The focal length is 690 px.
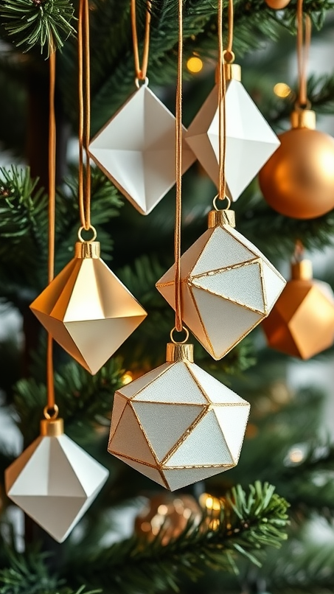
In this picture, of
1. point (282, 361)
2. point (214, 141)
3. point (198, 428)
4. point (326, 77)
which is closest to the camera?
point (198, 428)

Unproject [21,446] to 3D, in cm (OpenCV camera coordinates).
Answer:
(-11, 12, 54)

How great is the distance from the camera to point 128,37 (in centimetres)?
47

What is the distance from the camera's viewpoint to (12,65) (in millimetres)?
655

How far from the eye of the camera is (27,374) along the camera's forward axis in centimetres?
57

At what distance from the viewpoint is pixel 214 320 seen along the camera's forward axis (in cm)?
36

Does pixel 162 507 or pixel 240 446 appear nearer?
pixel 240 446

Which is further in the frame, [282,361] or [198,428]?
[282,361]

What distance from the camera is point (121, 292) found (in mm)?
391

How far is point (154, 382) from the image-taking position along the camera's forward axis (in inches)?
14.1

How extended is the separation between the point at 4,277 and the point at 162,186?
0.57 feet

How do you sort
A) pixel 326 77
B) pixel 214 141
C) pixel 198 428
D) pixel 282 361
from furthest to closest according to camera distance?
pixel 282 361
pixel 326 77
pixel 214 141
pixel 198 428

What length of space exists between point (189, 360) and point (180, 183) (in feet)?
0.32

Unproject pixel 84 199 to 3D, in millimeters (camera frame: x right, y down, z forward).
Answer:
(-53, -62, 441)

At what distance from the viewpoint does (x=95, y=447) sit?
0.66 metres

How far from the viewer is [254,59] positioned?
815mm

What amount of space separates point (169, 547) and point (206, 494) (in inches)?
4.1

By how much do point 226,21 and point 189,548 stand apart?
1.16 ft

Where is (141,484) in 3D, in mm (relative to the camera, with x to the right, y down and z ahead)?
(-25, 184, 669)

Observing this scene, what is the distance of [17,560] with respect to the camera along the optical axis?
0.48 meters

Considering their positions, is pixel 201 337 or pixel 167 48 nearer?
pixel 201 337

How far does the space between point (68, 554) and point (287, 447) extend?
0.24 metres

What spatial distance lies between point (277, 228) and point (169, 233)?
0.15m
